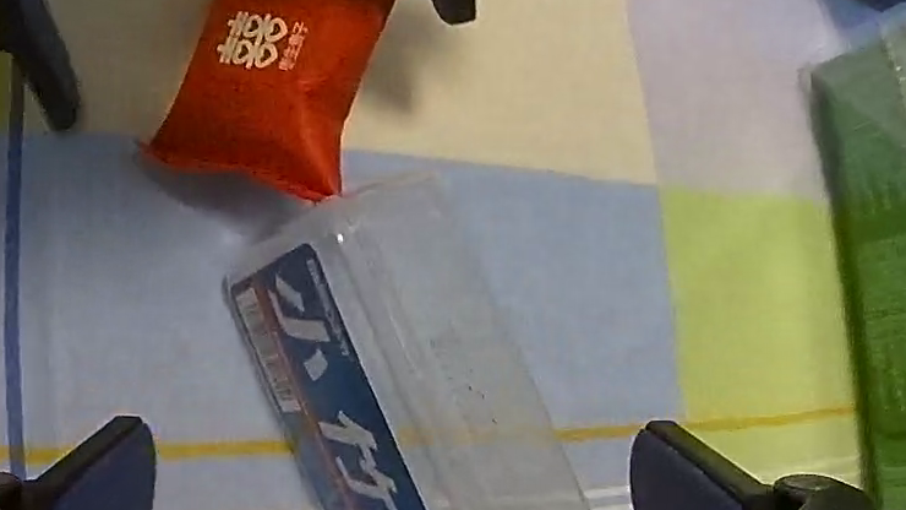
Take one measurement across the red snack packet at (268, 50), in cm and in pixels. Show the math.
True span ≈ 3.2 cm
Opposite edges: (204, 31), (362, 80)
Span in pixels = sqrt((362 - 204)^2 + (80 - 31)^2) = 165 px
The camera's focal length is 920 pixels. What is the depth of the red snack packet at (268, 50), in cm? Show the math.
Distance = focal length * true span / span in pixels = 920 * 3.2 / 165 = 17.8 cm
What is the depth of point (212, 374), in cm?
17.0
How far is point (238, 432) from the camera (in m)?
0.169
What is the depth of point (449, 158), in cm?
20.5
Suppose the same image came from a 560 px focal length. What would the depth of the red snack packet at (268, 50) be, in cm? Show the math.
Distance = focal length * true span / span in pixels = 560 * 3.2 / 165 = 10.9 cm
